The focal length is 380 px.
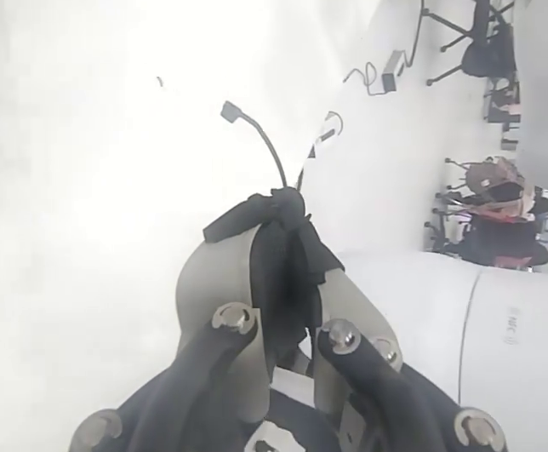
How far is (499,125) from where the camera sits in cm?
444.8

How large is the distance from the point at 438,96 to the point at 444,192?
37.85 inches

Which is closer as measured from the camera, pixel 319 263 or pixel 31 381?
pixel 319 263

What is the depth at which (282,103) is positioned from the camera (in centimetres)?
43.8

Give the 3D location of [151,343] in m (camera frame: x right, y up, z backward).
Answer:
(-0.102, -0.100, -0.326)

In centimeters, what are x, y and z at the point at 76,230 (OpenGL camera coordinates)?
(-13.1, -0.4, -26.4)

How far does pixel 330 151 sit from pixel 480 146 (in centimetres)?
320.4

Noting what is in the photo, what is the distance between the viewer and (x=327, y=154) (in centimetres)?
191.7

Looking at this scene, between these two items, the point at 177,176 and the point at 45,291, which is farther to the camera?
the point at 177,176

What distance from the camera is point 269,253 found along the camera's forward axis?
0.119 meters

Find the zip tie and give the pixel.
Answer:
[259, 134]

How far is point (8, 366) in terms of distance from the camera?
0.240 metres

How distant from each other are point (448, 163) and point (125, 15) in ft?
13.670

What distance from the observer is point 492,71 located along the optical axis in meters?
2.904

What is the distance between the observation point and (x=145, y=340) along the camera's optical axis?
12.63 inches

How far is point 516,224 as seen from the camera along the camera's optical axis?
3414 millimetres

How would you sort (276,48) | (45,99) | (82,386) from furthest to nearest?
(276,48) > (82,386) > (45,99)

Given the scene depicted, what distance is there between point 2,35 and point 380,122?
2.429m
